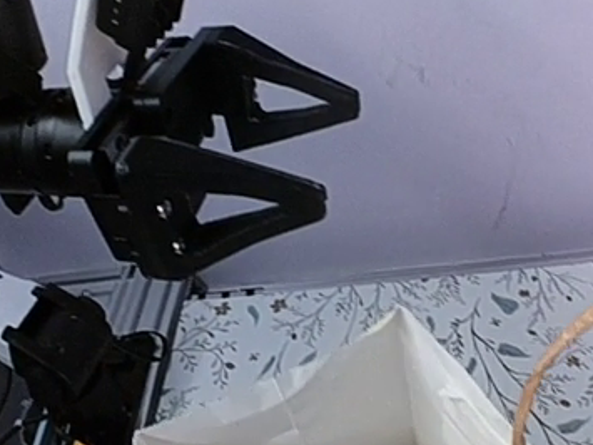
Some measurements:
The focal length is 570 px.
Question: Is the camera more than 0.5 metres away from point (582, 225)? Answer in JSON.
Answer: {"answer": true}

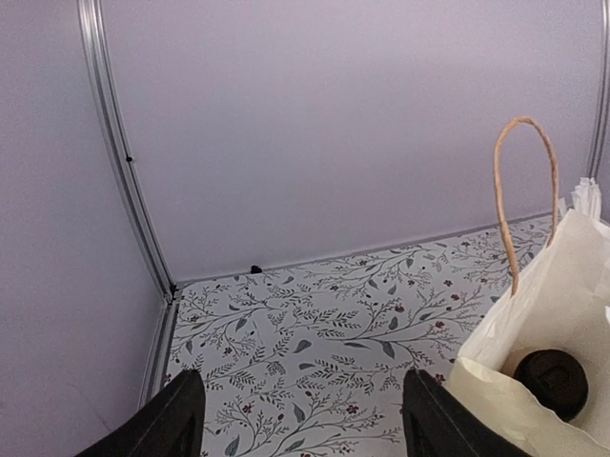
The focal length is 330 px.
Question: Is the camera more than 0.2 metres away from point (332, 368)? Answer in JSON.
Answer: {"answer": true}

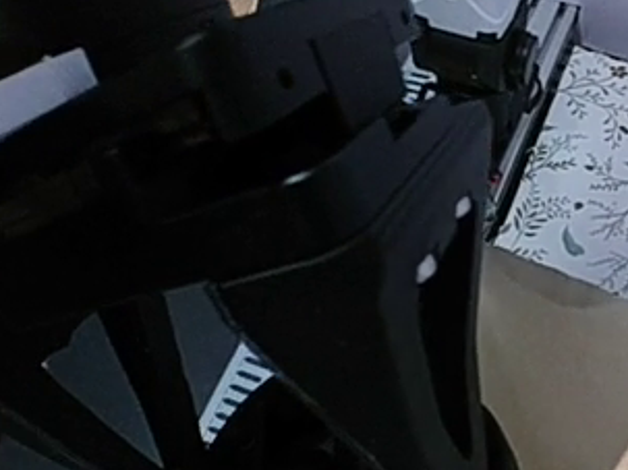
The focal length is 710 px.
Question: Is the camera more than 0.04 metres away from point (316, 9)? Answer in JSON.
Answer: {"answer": true}

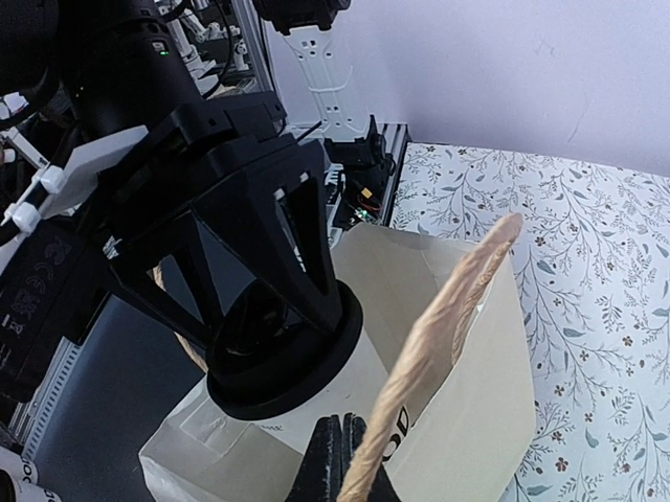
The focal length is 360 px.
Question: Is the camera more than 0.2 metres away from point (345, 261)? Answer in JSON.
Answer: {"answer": true}

